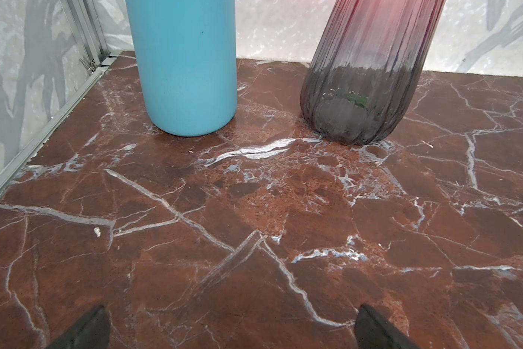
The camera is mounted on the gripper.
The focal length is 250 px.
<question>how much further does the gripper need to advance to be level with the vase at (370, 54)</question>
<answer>About 17.0 centimetres.</answer>
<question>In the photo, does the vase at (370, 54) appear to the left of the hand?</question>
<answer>No</answer>
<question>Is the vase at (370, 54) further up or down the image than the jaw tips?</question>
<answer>Up.</answer>
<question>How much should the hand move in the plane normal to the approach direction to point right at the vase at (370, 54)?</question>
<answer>11.8 centimetres to the right, 7.9 centimetres up.</answer>
